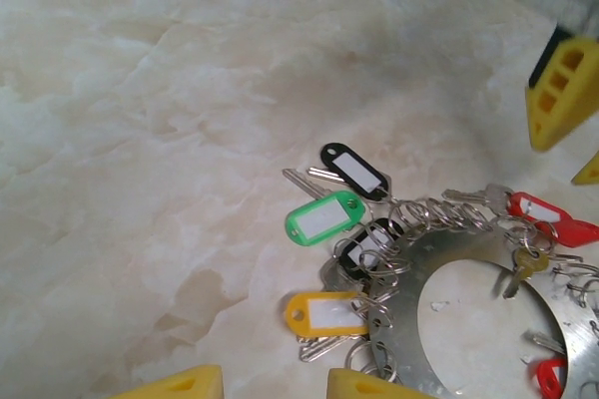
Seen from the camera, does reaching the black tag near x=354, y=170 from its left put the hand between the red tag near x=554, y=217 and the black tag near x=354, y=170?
No
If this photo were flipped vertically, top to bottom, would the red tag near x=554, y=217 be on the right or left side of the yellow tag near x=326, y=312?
Right
